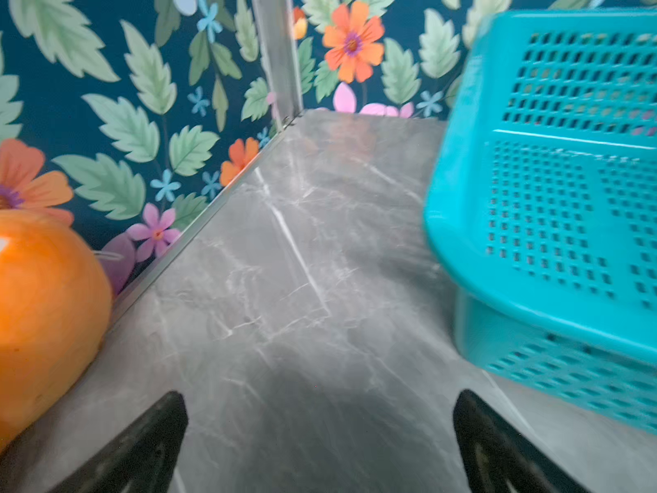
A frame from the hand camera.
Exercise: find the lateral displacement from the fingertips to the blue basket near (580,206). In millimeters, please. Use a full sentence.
Compared with the fingertips, the blue basket near (580,206) sits off to the side by 223mm right.
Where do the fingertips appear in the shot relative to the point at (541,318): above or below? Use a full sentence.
In the shot, the fingertips are below the point at (541,318).
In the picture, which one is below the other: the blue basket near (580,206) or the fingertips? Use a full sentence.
In the picture, the fingertips are below the blue basket near (580,206).
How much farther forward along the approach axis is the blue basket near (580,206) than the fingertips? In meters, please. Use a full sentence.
The approach depth from the fingertips to the blue basket near (580,206) is about 0.167m.
